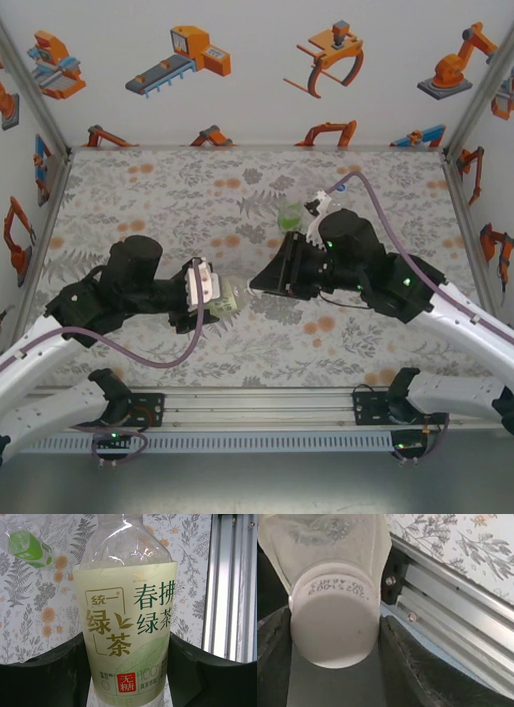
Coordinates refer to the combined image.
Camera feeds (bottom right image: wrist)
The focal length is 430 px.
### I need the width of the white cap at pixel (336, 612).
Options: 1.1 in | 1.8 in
1.1 in

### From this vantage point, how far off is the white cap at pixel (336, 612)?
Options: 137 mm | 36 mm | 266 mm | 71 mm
137 mm

